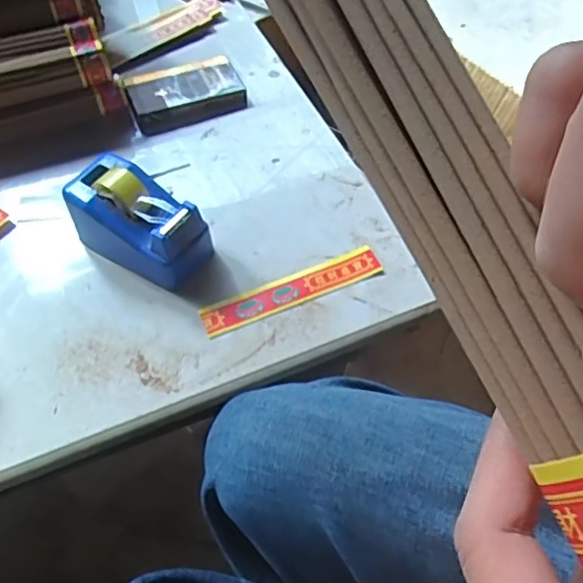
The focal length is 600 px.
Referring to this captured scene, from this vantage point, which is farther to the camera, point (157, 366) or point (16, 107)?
point (16, 107)

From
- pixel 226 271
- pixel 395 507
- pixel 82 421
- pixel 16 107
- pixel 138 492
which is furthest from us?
pixel 138 492

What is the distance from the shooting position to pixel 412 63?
0.13 m

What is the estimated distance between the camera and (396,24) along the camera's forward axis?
13.7 centimetres

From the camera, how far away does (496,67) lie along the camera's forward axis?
1.45 m

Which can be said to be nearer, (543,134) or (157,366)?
(543,134)

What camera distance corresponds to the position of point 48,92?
50.0 cm

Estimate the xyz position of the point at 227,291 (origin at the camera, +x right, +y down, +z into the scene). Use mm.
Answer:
(-50, 0, 462)

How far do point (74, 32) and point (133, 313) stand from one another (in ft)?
0.88

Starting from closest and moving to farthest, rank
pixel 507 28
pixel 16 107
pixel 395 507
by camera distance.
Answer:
pixel 395 507 < pixel 16 107 < pixel 507 28

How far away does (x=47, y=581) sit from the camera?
2.351 feet

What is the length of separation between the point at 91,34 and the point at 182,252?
23.8 cm

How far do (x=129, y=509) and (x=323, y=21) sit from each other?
0.74 meters

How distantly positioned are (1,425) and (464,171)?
0.35 meters

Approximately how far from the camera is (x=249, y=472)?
34.5cm

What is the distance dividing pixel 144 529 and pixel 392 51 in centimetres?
74.5

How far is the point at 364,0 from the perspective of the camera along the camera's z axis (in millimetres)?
139

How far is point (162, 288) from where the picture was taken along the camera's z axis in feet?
1.42

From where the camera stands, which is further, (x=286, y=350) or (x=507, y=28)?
(x=507, y=28)

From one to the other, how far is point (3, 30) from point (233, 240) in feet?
0.94

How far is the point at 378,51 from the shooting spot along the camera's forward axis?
0.14m

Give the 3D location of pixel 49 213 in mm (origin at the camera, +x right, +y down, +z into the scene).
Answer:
(-190, -62, 470)

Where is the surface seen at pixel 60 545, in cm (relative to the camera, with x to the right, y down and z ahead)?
(-28.2, 31.0, 73.1)
